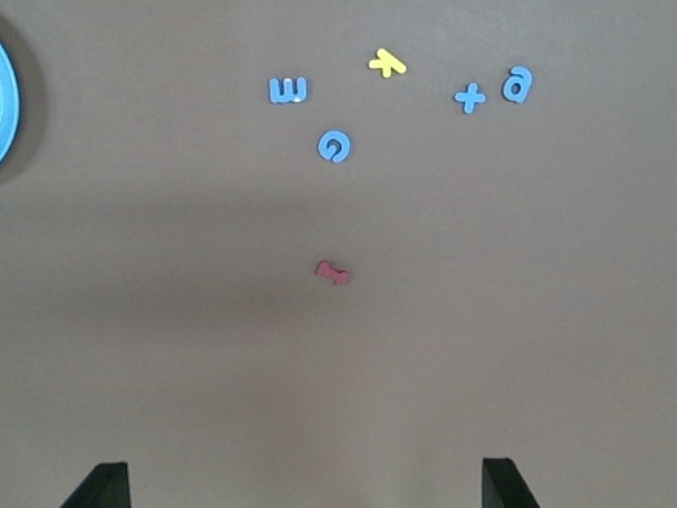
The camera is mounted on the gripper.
Question: Which is more close to camera, the point at <70, 385> or the point at <574, 104>?
Answer: the point at <574, 104>

Question: What depth would a depth sensor at the camera report for the red letter seen at <334, 272>?
Answer: 65.0 centimeters

Question: How far does the point at <428, 229> lie from the point of view of this shot?
Answer: 63.8 centimeters

